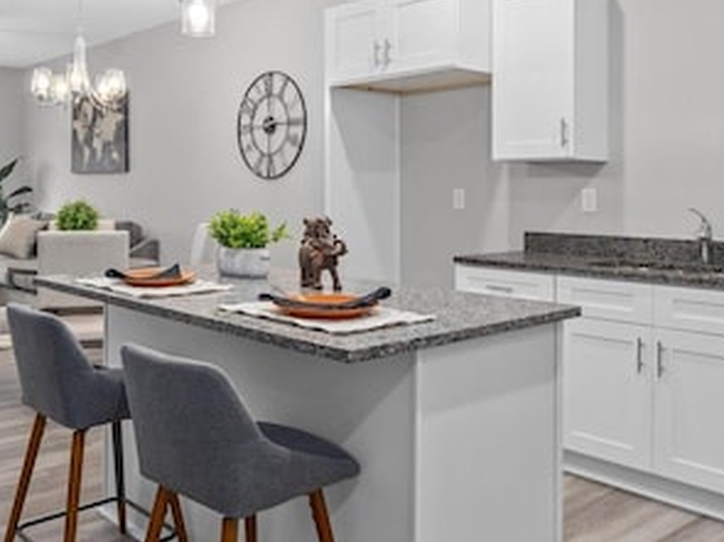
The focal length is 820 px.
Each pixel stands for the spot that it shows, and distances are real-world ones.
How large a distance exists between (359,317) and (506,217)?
2619 millimetres

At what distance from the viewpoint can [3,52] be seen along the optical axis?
8.40m

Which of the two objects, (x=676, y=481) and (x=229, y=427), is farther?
(x=676, y=481)

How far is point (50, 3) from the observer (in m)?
6.22

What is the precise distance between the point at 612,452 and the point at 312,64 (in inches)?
127

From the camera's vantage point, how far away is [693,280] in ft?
10.7

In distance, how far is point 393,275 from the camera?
16.9ft

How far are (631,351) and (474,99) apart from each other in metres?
1.75

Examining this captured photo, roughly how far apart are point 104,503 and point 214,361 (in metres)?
0.83

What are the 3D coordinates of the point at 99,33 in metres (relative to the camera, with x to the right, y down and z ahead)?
(-2.48, -2.24, 7.40)

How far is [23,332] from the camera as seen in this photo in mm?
2420

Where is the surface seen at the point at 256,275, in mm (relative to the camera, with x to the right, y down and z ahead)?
(-375, 12, 2889)

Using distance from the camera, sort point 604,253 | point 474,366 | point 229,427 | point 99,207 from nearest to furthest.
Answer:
1. point 229,427
2. point 474,366
3. point 604,253
4. point 99,207

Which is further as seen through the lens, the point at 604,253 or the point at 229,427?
the point at 604,253

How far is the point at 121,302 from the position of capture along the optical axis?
96.9 inches

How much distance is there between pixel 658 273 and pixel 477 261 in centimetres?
83

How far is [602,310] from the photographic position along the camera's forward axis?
11.7 feet

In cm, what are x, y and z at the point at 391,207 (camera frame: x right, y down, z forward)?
(17, -40, 505)

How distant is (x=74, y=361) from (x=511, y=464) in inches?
48.3

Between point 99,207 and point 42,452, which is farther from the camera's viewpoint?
point 99,207

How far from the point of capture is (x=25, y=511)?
317cm

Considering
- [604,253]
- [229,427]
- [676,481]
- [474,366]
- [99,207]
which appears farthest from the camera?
[99,207]

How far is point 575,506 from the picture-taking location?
3.44m
